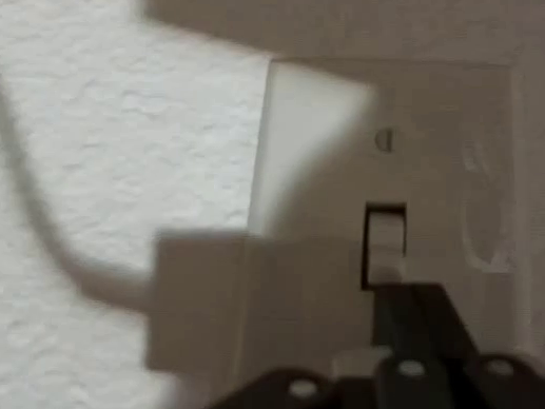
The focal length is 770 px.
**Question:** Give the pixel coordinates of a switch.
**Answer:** (429, 169)

